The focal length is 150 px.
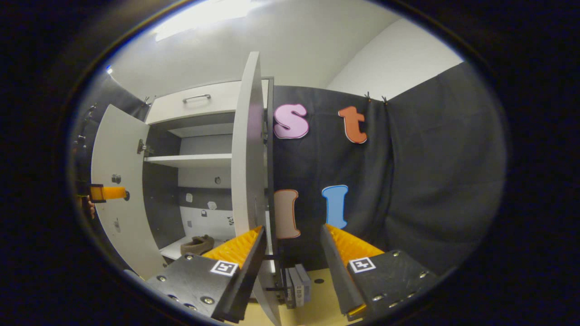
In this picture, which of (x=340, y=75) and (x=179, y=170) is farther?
(x=340, y=75)

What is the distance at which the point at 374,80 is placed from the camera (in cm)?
90.0

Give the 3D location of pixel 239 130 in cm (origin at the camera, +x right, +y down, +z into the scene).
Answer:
(-5.6, -4.5, 14.6)

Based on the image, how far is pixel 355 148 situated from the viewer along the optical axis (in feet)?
2.506

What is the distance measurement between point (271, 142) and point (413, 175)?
30.94 inches

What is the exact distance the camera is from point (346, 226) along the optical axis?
732 mm

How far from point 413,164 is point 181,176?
126.4 centimetres

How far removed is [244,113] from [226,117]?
1.100 ft

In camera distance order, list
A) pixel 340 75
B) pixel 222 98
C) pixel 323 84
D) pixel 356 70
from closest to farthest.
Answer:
pixel 222 98 < pixel 356 70 < pixel 340 75 < pixel 323 84

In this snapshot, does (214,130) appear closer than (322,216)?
Yes

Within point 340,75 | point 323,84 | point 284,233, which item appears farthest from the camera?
point 323,84

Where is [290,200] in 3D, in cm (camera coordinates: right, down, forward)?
(-0.2, 19.1, 70.4)

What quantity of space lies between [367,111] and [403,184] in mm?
568

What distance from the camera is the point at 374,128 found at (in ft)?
2.525

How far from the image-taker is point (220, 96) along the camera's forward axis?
39.1 cm

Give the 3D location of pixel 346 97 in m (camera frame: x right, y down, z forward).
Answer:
(0.356, -0.503, 0.793)

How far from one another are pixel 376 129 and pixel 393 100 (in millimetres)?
303

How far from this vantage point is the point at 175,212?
0.528m

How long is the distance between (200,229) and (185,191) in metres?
0.237

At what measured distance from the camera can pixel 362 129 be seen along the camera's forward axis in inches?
30.69

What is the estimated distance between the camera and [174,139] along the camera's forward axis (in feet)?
1.788

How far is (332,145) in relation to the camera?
74.6 centimetres

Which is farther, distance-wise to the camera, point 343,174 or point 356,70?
point 356,70
